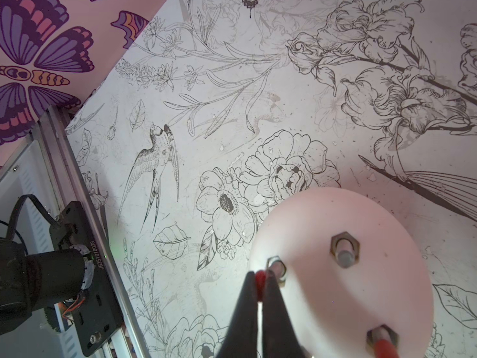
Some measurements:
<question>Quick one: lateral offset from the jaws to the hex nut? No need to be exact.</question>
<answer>Right 39 millimetres</answer>
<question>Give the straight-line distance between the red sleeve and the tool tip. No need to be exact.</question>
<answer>4 millimetres</answer>
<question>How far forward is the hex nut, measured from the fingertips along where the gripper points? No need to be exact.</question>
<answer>22 millimetres</answer>
